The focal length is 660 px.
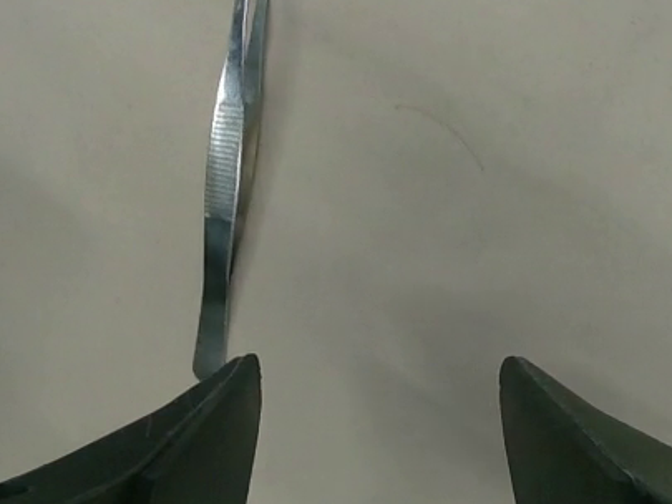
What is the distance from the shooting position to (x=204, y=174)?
0.210 m

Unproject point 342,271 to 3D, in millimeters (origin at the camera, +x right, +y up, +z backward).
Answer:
(2, -6, -199)

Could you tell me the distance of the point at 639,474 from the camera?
7.6 centimetres

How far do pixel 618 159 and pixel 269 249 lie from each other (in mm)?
105

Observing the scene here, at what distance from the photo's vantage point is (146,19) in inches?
8.30

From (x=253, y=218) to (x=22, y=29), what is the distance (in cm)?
10.1

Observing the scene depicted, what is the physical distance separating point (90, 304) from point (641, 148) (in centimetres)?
18.1

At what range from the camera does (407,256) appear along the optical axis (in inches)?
7.56

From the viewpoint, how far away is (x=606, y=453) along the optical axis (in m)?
0.085

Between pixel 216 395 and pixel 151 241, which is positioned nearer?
pixel 216 395

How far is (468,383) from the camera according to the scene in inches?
7.47

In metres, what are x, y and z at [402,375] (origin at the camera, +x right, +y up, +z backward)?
(0.020, -0.038, -0.196)

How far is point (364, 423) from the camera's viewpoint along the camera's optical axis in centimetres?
20.1

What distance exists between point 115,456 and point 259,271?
0.121 m

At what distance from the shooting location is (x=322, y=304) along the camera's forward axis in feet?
0.662

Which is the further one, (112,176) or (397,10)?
(112,176)

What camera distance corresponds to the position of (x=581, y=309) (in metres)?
0.178

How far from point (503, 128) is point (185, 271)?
0.359ft

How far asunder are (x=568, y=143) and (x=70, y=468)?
144 millimetres

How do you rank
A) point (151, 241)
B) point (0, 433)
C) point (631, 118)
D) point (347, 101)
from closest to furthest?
point (631, 118) < point (347, 101) < point (151, 241) < point (0, 433)

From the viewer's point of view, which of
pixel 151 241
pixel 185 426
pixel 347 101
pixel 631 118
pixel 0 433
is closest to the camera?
pixel 185 426

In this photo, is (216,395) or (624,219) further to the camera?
(624,219)

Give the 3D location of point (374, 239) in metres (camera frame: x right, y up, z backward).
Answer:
(0.011, 0.004, -0.195)
